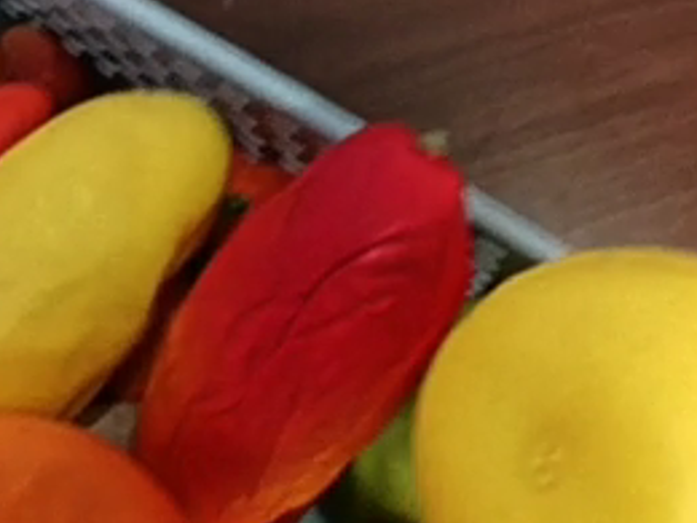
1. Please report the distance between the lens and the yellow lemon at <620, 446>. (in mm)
129 mm
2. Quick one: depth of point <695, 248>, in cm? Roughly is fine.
28 cm
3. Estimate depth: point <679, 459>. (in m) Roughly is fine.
0.13 m
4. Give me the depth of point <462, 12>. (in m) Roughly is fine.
0.30 m
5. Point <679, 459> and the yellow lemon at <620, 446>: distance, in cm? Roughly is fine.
1 cm
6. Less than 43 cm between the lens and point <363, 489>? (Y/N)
Y
